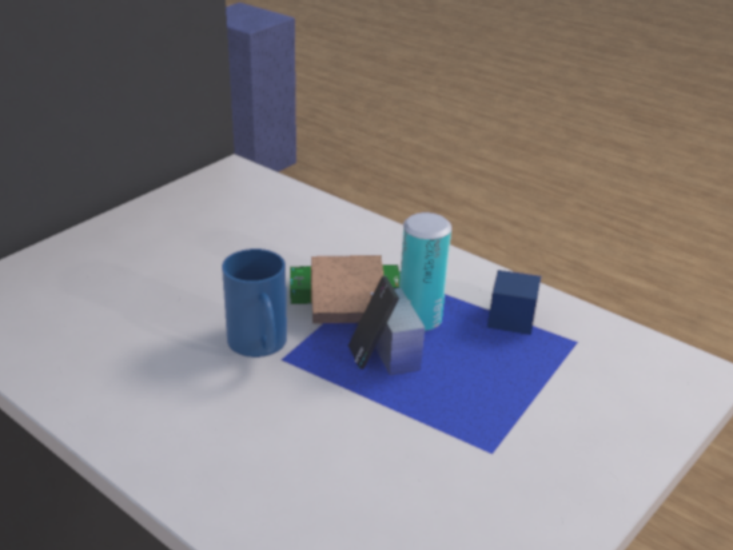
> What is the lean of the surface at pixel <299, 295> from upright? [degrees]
2°
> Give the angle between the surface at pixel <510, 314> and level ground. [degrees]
90°
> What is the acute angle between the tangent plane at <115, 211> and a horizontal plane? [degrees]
4°
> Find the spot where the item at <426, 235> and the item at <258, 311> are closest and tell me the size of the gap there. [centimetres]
13 cm
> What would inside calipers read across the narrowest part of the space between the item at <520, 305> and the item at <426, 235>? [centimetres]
5 cm
